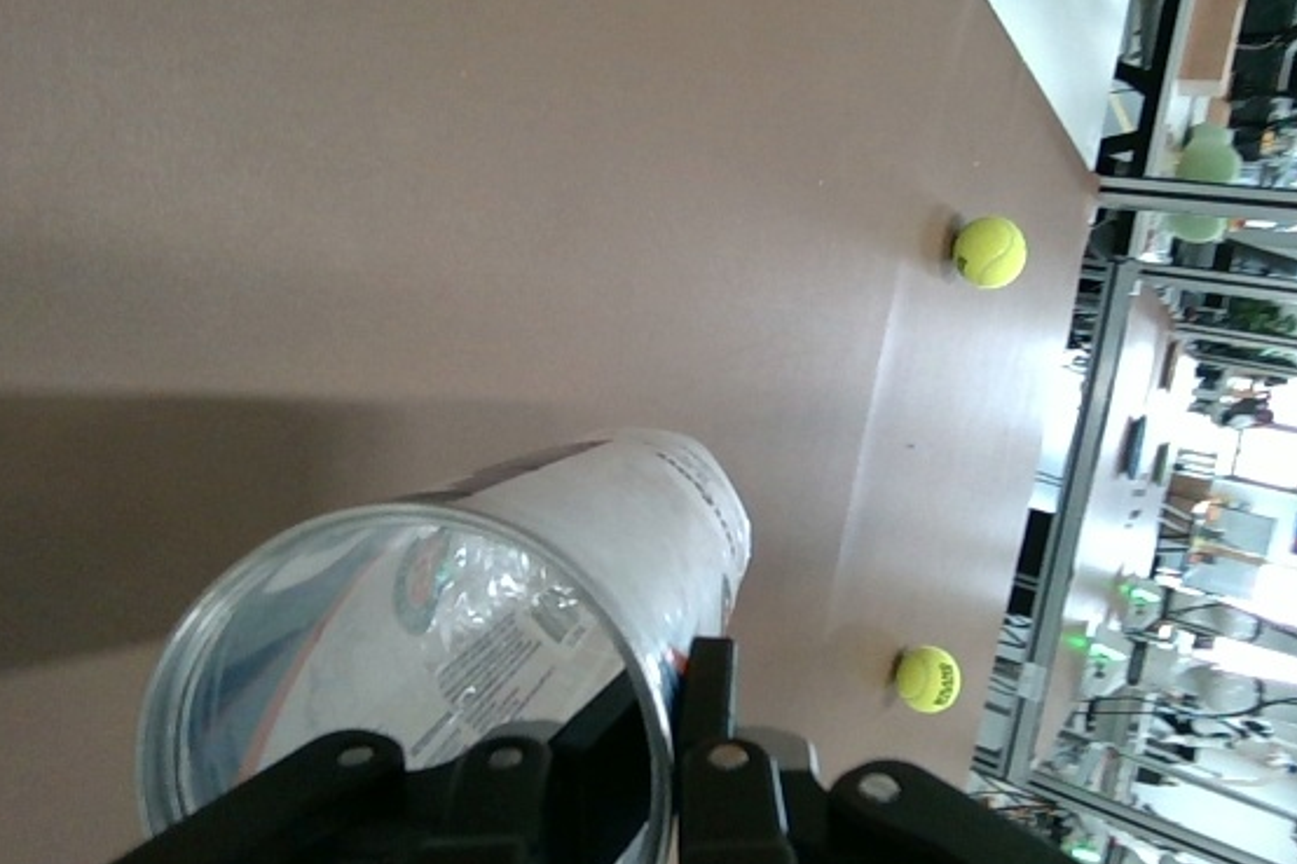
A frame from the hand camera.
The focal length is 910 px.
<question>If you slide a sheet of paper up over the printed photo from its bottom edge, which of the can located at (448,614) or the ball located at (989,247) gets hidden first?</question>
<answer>the can</answer>
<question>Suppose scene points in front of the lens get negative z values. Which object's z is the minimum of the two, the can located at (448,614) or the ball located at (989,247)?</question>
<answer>the ball</answer>
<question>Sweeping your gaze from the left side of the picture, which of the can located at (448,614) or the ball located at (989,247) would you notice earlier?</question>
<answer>the can</answer>
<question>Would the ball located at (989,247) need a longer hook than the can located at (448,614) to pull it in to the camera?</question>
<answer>yes</answer>
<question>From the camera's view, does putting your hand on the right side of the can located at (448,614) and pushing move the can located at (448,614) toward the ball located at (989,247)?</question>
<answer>no</answer>
